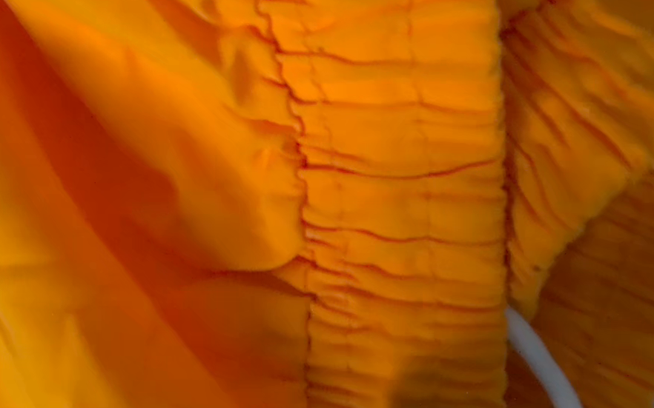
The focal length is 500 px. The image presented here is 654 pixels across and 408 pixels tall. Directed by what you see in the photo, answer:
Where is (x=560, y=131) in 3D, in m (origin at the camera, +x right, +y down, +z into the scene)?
(0.042, -0.012, 0.085)

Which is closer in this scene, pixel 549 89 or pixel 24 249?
pixel 549 89

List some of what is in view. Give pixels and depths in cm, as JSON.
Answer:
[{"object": "white drawstring", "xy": [564, 401], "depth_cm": 9.2}, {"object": "gathered waistband", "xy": [379, 61], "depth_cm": 8.3}]

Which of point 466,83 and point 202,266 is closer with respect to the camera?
point 466,83

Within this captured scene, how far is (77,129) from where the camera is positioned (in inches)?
4.50

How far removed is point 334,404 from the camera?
101 millimetres

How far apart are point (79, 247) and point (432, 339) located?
0.072 m

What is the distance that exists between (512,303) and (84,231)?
0.086m

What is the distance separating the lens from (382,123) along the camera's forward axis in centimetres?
8.5

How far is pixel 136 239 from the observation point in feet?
0.371

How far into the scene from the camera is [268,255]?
10.3 centimetres

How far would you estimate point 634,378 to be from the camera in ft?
0.339

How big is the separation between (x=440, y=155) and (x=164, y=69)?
54 millimetres

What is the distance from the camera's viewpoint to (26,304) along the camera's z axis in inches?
4.21

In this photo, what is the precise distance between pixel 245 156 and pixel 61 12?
4.3cm

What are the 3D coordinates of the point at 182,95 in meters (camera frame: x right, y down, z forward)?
(-0.027, -0.020, 0.100)

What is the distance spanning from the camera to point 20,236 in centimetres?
10.7
